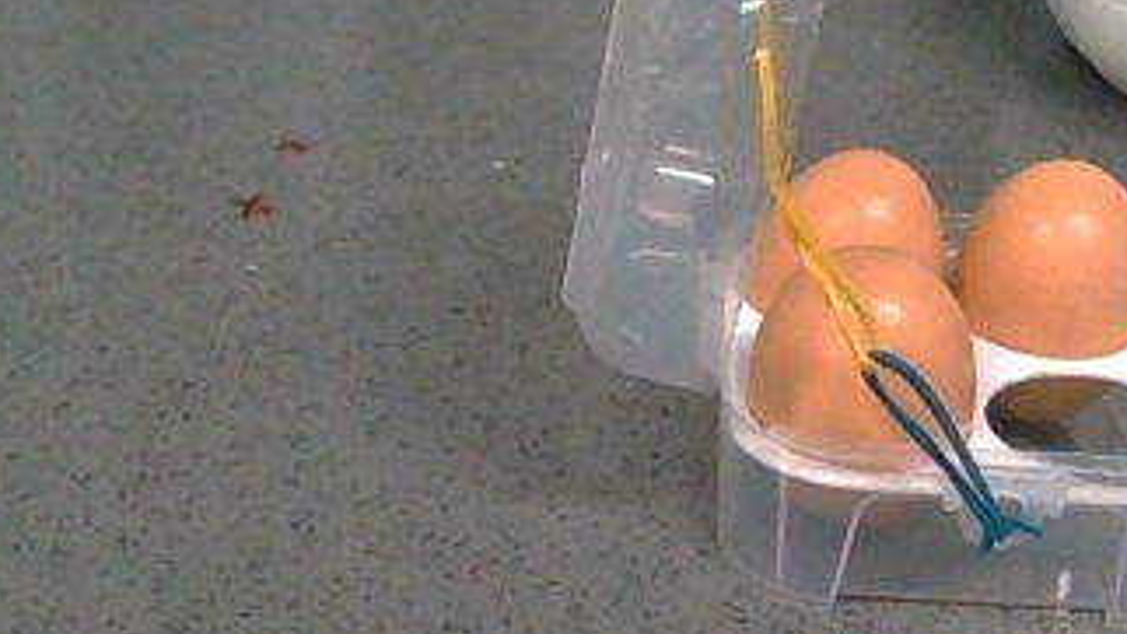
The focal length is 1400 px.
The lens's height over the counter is 16.8 centimeters.
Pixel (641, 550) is 0.0 centimeters above the counter.
